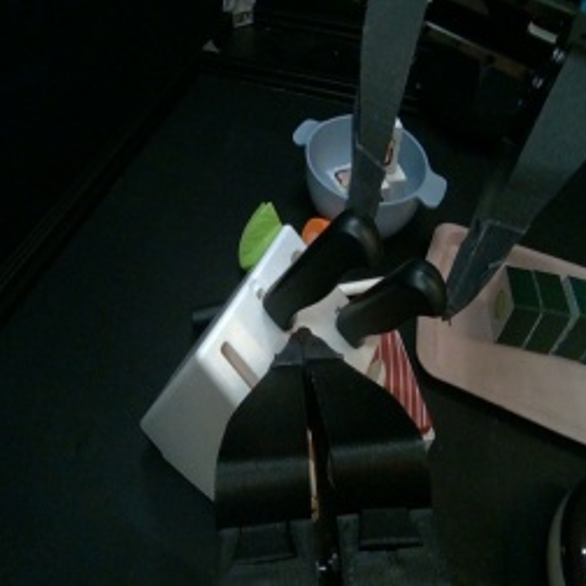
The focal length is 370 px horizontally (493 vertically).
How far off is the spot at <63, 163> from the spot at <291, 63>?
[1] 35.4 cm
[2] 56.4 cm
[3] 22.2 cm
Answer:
1
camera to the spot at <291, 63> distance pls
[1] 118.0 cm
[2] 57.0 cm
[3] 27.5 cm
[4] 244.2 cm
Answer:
2
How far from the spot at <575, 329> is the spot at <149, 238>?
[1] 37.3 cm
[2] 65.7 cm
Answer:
1
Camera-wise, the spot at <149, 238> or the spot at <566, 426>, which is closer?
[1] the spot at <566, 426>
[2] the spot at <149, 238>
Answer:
1
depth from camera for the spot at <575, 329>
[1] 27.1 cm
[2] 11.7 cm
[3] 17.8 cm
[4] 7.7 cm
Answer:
1
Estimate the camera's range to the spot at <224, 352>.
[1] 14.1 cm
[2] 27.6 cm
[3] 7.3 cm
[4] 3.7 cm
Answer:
1
